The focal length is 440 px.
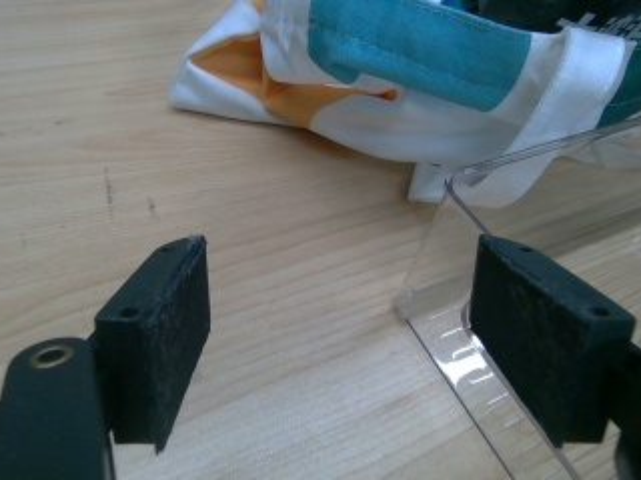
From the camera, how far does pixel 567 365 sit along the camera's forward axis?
7.4 centimetres

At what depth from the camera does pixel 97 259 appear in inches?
8.17

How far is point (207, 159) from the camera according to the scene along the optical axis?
0.867ft

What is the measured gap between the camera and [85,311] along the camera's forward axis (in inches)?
7.45

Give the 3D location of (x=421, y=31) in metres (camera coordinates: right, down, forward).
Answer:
(0.041, -0.085, 0.178)

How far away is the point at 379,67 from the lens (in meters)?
0.188

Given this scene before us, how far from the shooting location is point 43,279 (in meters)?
0.197

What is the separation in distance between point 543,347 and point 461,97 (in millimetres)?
137

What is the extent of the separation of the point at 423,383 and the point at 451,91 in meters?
0.126

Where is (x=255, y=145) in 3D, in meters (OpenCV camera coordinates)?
(-0.042, -0.061, 0.278)

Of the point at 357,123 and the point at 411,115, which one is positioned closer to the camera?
the point at 411,115

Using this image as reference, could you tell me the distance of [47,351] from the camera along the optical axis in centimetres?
6.4

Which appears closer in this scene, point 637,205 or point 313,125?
point 313,125

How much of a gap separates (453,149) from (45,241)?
0.213 m

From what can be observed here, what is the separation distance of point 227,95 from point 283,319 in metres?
0.158

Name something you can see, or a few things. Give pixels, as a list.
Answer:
- clear tray (515, 201)

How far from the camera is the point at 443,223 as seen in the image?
161 millimetres

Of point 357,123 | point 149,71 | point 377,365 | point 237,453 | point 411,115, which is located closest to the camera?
point 237,453
